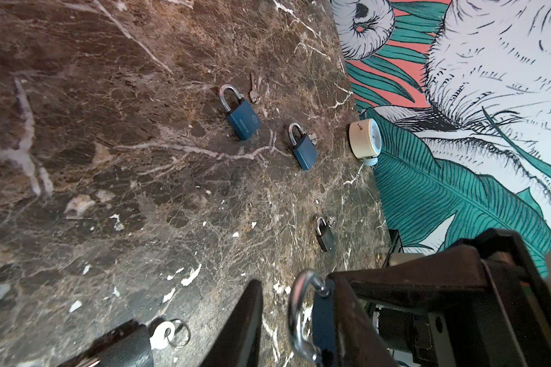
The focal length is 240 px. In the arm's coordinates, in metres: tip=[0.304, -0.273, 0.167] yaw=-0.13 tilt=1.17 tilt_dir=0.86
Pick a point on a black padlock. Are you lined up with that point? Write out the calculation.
Black padlock: pixel (324, 234)
Going straight down, the gripper lands at: (128, 279)
Error right in the image ≈ 0.268 m
Error up in the image ≈ 0.050 m
Image right, in the arm's axes = (cos(yaw), sin(yaw)) = (cos(-0.13), sin(-0.13)) = (0.992, -0.130)
Image up, in the arm's axes = (-sin(yaw), cos(yaw)) = (0.130, 0.992)
Move = error right * image right + error up * image up = 0.268 * (0.992, -0.130) + 0.050 * (0.130, 0.992) = (0.272, 0.015) m
Target = tip + move = (0.304, -0.273) + (0.272, 0.015) = (0.576, -0.258) m
Distance to move = sqrt(0.272^2 + 0.015^2) = 0.272 m
Lined up (within 0.02 m)? 0.272 >= 0.02, so no
